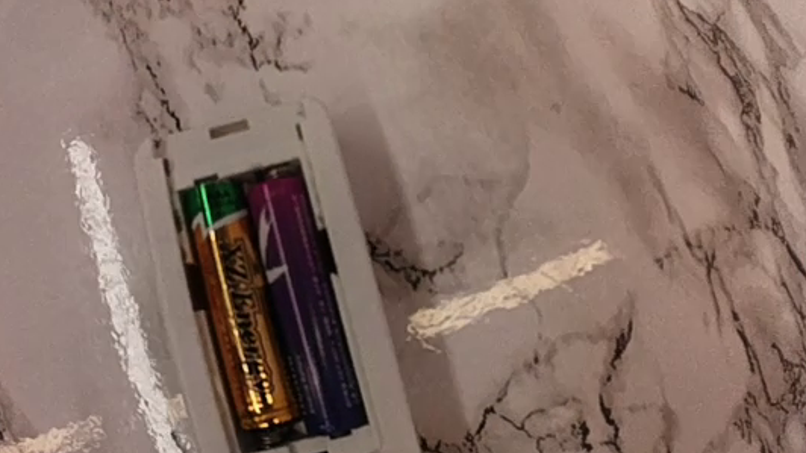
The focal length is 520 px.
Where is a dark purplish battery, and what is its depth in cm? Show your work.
Location: (297, 270)
Opposite edges: (270, 177), (339, 436)
Size in pixels = √((339 − 270)² + (436 − 177)²) = 268 px
True size ≈ 4.3 cm
Distance = focal length × true size / size in pixels = 520 × 4.3 / 268 = 8.3 cm
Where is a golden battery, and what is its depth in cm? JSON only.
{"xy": [215, 209], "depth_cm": 8.4}
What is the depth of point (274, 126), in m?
0.088
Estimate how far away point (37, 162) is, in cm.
10.9
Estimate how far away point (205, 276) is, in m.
0.082
